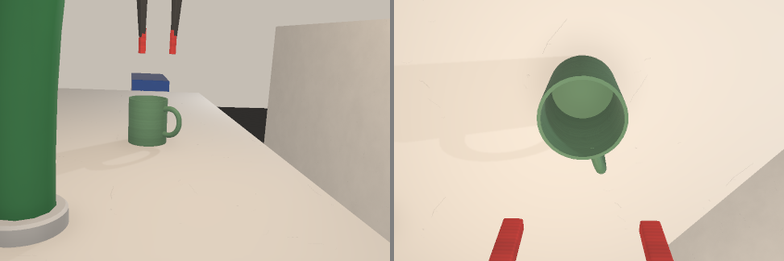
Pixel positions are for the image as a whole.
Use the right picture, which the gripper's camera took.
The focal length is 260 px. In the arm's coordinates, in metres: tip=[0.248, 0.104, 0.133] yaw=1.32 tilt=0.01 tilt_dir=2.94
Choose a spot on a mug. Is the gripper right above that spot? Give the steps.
Mug: at (583, 111)
Going straight down, the gripper lands at: (581, 109)
Offset right in the picture ≈ 0.001 m
Offset up in the picture ≈ -0.002 m
Picture right, in the arm's axes = (cos(yaw), sin(yaw)) = (cos(1.32), sin(1.32)) = (0.248, 0.969)
Picture up, in the arm's axes = (-sin(yaw), cos(yaw)) = (-0.969, 0.248)
Move = offset right × picture right + offset up × picture up = 0.001 × (0.248, 0.969) + (-0.002) × (-0.969, 0.248) = (0.002, 0.000) m
Target = tip + move = (0.248, 0.104) + (0.002, 0.000) = (0.250, 0.104) m
Length of the move = √(0.002² + 0.000²) = 0.002 m
Lined up (within 0.02 m)? 0.002 < 0.02, so yes
